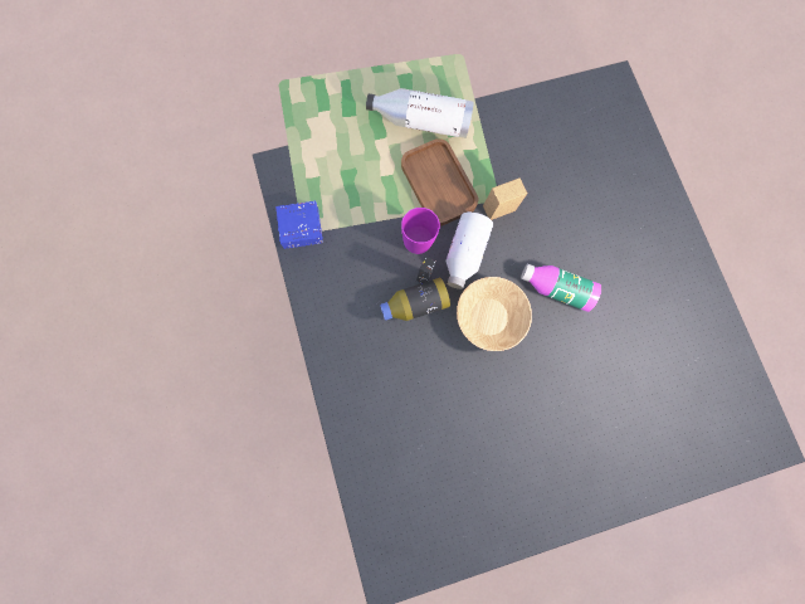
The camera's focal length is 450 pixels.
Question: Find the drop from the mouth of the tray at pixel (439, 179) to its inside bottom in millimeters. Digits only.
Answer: 12

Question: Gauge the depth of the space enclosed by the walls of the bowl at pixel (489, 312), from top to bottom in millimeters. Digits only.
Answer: 38

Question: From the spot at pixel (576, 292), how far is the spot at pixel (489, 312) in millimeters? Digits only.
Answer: 155

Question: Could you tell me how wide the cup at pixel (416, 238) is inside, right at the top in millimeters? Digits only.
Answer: 63

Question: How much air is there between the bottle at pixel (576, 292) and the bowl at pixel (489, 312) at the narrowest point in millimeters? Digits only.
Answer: 24

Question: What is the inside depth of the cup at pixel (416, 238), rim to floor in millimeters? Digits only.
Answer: 73

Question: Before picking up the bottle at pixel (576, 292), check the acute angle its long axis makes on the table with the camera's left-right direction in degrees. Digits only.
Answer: 22

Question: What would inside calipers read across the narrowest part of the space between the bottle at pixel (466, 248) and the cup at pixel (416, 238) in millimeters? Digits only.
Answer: 32

